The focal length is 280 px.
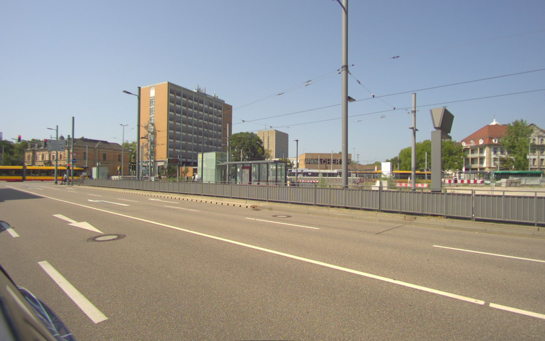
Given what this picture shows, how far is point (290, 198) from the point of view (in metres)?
13.3

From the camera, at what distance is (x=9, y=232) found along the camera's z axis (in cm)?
732

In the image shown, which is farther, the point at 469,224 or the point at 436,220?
the point at 436,220

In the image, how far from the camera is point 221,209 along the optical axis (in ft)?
44.6

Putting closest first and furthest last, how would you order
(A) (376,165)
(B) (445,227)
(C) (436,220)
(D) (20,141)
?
(B) (445,227), (C) (436,220), (D) (20,141), (A) (376,165)

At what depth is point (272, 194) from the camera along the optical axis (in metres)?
14.0

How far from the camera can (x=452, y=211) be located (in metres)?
8.99

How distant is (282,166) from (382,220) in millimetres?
17306

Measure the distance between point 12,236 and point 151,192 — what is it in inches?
629

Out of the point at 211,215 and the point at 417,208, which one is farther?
the point at 211,215

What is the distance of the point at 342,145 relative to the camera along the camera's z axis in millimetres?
11649

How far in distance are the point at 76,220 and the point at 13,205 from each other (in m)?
7.53

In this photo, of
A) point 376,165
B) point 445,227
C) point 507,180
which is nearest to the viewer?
point 445,227

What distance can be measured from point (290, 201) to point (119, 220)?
7198mm

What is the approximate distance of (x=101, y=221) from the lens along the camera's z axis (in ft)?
28.7

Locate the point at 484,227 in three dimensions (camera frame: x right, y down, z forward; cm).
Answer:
(611, 159, 800)

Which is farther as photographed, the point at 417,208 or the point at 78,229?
the point at 417,208

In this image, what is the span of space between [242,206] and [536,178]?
70.7 meters

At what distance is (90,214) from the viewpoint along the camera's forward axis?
34.1 feet

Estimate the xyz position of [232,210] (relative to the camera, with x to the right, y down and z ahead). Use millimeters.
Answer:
(-1623, 1806, 12754)

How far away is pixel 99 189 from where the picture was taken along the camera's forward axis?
29.8 m

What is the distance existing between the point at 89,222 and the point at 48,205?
692 centimetres

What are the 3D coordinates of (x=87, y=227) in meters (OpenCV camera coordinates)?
(-4.98, 1.55, 7.80)
